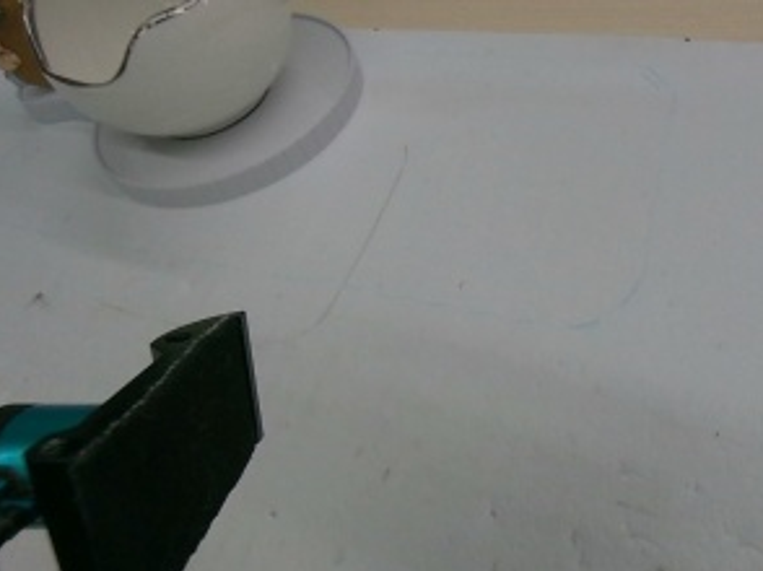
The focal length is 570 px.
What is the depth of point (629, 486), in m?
0.194
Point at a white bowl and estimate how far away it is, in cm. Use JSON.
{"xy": [162, 66], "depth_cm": 26.0}
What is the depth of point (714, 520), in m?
0.184
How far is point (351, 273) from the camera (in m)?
0.266
